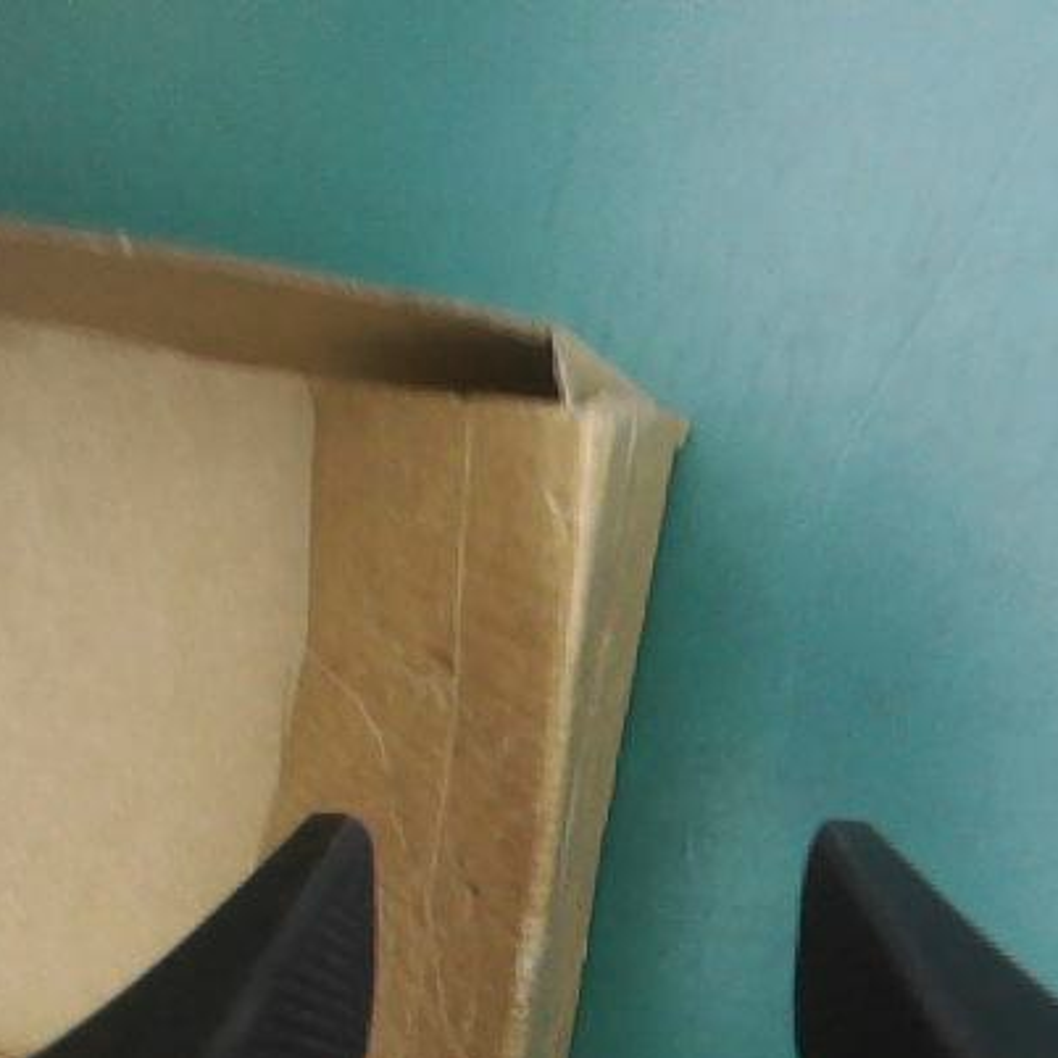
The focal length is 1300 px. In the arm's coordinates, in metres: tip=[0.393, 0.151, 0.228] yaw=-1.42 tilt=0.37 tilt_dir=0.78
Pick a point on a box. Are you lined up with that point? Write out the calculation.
Box: at (148, 554)
Spot straight below the gripper: (738, 682)
Gap right in the picture: about -0.131 m
Gap up in the picture: about 0.022 m
Picture right, in the arm's axes = (cos(yaw), sin(yaw)) = (cos(-1.42), sin(-1.42)) = (0.150, -0.989)
Picture up, in the arm's axes = (-sin(yaw), cos(yaw)) = (0.989, 0.150)
Move = gap right * picture right + gap up * picture up = -0.131 * (0.150, -0.989) + 0.022 * (0.989, 0.150) = (0.002, 0.133) m
New position = tip + move = (0.393, 0.151) + (0.002, 0.133) = (0.395, 0.284) m
Length of the move = sqrt(0.002^2 + 0.133^2) = 0.133 m
Lined up (within 0.02 m)? 0.133 >= 0.02, so no
